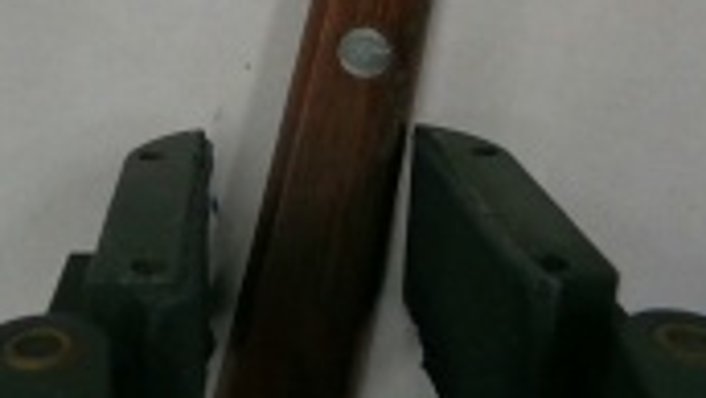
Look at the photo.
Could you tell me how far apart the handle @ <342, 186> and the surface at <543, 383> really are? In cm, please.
Just about 3.2 centimetres.
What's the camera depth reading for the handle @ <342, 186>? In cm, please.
9.7 centimetres or so.
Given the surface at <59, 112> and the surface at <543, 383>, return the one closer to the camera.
The surface at <543, 383> is nearer.
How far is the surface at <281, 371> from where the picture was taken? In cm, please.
The camera is 10.3 centimetres from the surface at <281, 371>.
